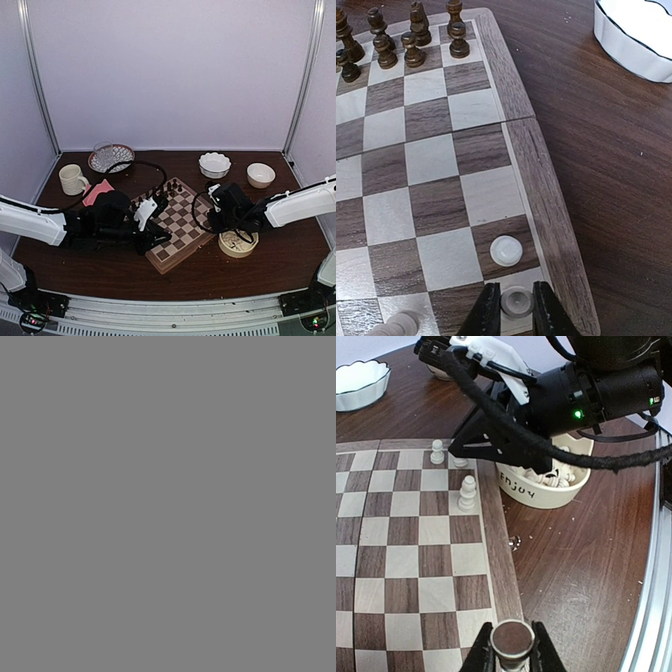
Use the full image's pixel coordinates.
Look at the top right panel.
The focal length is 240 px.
(1) Determine whether the white pawn seen at (506,251) is within 1 cm of the end-effector fingertips.
Solution: No
